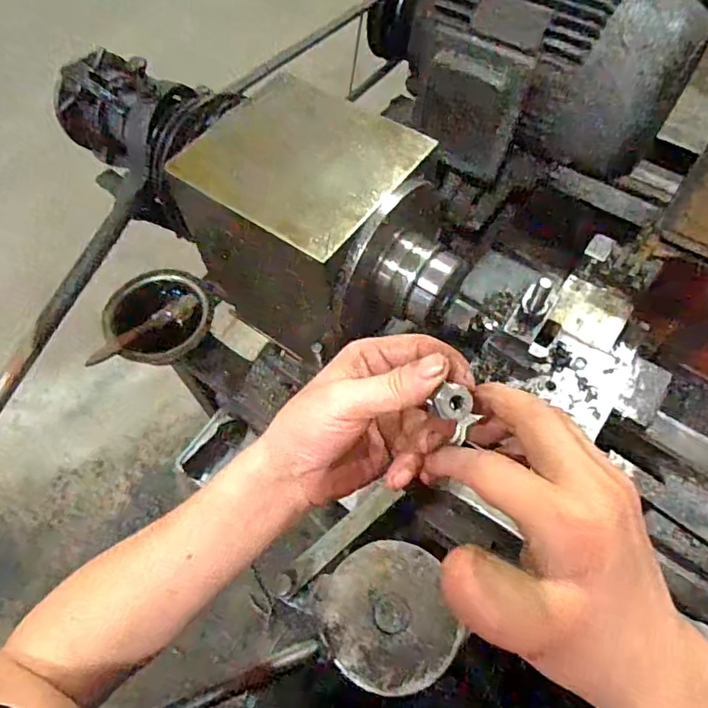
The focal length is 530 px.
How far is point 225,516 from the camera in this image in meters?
0.298

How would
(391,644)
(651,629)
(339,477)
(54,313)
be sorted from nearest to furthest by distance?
(651,629), (339,477), (391,644), (54,313)

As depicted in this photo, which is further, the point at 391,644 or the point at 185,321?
the point at 185,321

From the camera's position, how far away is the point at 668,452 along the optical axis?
1.618ft

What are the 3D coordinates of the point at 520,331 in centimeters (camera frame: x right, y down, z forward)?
(13.2, -1.8, 42.3)

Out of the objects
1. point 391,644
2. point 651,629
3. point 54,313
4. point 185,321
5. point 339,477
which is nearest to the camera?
point 651,629

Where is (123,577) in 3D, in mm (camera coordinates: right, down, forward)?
(-134, 130, 310)

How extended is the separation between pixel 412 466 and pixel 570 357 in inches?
9.55

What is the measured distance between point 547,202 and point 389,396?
18.15 inches

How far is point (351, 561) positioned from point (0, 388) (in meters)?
0.327

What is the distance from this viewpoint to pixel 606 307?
517 mm

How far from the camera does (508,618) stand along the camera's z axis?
208 millimetres

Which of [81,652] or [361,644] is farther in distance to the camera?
[361,644]

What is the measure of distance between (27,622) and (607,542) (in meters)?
0.322

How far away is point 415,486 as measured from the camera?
42.4cm

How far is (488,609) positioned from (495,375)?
256 millimetres

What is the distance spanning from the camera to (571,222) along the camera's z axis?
0.615 m

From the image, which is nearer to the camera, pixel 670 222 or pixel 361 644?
pixel 361 644

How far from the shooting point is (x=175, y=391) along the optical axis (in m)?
1.395

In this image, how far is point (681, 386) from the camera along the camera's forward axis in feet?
2.075

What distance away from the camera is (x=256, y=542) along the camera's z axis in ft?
0.986

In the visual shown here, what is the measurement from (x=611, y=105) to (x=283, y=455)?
51.3 centimetres

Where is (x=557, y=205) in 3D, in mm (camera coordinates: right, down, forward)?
(235, -172, 617)
